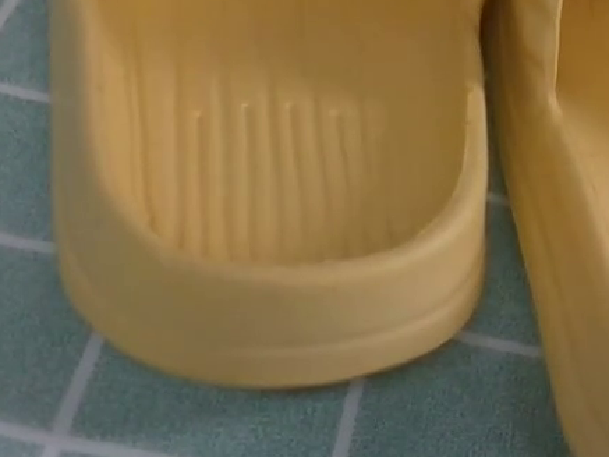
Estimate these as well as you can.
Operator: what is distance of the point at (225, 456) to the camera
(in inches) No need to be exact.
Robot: Roughly 9 in
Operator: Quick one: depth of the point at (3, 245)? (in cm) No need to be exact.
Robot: Roughly 25 cm
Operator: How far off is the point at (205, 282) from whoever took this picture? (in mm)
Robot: Roughly 212 mm
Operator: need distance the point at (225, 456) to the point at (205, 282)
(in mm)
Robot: Roughly 35 mm
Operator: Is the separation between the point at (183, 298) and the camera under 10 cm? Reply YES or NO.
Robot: NO
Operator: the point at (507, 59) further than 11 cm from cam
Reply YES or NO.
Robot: YES
